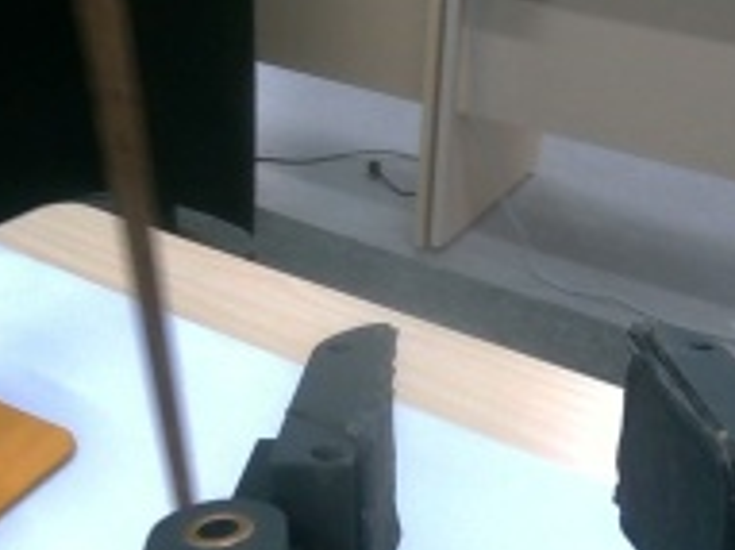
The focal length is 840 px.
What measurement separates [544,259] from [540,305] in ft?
0.653

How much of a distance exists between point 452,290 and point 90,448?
143.0 cm

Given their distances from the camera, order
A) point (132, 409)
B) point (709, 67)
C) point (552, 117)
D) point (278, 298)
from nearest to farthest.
1. point (132, 409)
2. point (278, 298)
3. point (709, 67)
4. point (552, 117)

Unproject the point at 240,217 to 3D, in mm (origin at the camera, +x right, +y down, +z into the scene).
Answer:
(-237, -106, 1625)

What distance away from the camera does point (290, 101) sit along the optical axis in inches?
107.69

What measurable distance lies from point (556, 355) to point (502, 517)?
1.276 m

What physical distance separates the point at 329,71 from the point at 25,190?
68.0cm

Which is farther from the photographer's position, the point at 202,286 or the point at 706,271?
the point at 706,271

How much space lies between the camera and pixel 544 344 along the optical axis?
1.606 meters

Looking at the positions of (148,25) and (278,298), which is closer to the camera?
(278,298)

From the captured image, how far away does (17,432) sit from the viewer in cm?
36.9

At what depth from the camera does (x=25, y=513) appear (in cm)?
33.5

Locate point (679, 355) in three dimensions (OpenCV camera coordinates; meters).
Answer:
(0.034, 0.009, 0.088)

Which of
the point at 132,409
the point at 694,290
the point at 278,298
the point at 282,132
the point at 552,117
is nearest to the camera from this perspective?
the point at 132,409

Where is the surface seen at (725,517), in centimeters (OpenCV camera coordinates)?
(3.1, 2.1, 6.9)

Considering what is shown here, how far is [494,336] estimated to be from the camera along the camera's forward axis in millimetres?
1617

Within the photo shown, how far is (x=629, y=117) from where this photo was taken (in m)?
1.542

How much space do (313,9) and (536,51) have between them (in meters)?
0.511

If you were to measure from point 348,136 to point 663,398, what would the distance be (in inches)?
96.38

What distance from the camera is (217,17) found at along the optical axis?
4.685ft

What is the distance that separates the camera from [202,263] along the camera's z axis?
54.4cm

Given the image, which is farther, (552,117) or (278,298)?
(552,117)

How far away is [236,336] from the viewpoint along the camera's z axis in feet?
1.547
